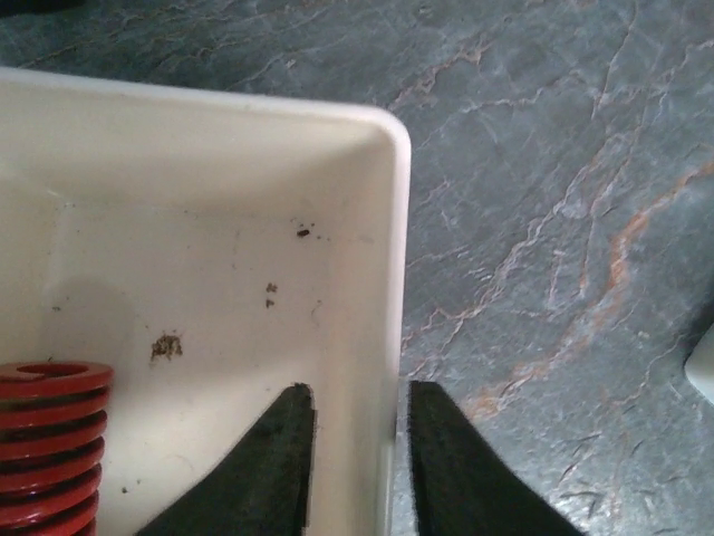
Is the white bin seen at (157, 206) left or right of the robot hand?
left

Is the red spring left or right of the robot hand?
left

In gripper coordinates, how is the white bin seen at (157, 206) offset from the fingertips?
left by 6.9 centimetres, up by 3.0 centimetres, forward by 6.6 centimetres

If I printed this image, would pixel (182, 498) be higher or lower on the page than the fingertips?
lower

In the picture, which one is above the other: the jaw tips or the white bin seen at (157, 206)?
the white bin seen at (157, 206)

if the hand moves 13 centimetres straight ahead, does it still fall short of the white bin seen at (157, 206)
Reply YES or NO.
NO

